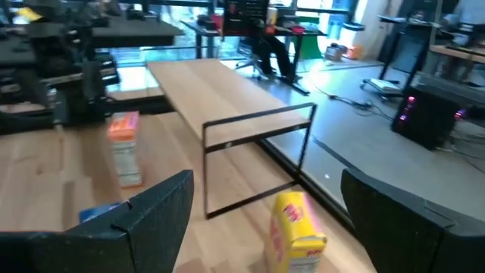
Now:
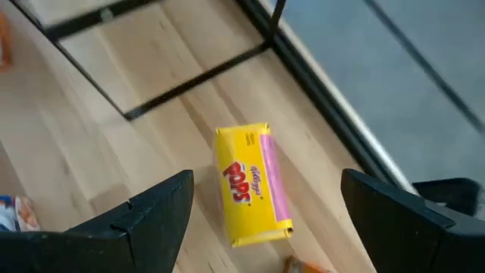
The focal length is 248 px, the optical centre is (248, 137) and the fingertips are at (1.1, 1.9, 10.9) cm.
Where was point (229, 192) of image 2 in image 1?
[287, 219]
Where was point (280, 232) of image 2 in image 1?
[318, 239]
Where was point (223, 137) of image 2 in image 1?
[282, 195]
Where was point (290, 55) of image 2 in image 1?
[309, 183]
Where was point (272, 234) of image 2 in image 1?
[313, 240]
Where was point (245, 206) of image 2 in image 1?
[297, 223]
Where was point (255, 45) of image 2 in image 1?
[288, 182]
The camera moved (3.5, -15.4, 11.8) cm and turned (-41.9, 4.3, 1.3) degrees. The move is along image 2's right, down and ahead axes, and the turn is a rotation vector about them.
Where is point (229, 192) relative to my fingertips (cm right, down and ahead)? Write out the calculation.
Same point in image 1: (287, 219)
Lens distortion: small
Without the rotation = (287, 219) rotated by (41.9, -4.3, -1.3) degrees = (268, 28)
Parallax in y = 28 - 192 = -164 px
Pixels from centre = 28 - 137 = -109 px
Depth = (focal length · move down - pixels from centre · move ahead) / parallax = (248 · (-15.4) - (-109) · 11.8) / (-164) = (-3819.2 - (-1286.2)) / (-164) = -2533 / (-164) = 15.4 cm
Right of the camera = (x - centre x) · depth / focal length = (229 - 248) · 15.4 / 248 = -1.2 cm
Down from the camera = (y - centre y) · depth / focal length = (192 - 137) · 15.4 / 248 = 3.4 cm
From the fingertips = (right, down, depth) - fingertips = (-1.2, 3.4, 15.4) - (1.1, 1.9, 10.9) = (-2.3, 1.5, 4.5) cm
Would closing now pinch that exact spot? no
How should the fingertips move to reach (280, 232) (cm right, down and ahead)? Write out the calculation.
Same point in image 1: (318, 239)
Lens distortion: small
Without the rotation = (318, 239) rotated by (41.9, -4.3, -1.3) degrees = (297, 47)
Parallax in y = 47 - 232 = -185 px
Pixels from centre = 47 - 137 = -90 px
Depth = (focal length · move down - pixels from centre · move ahead) / parallax = (248 · (-15.4) - (-90) · 11.8) / (-185) = (-3819.2 - (-1062)) / (-185) = -2757.2 / (-185) = 14.9 cm
Right of the camera = (x - centre x) · depth / focal length = (280 - 248) · 14.9 / 248 = 1.9 cm
Down from the camera = (y - centre y) · depth / focal length = (232 - 137) · 14.9 / 248 = 5.7 cm
From the fingertips = (right, down, depth) - fingertips = (1.9, 5.7, 14.9) - (1.1, 1.9, 10.9) = (0.8, 3.8, 4.0) cm
Would closing now pinch that exact spot? no
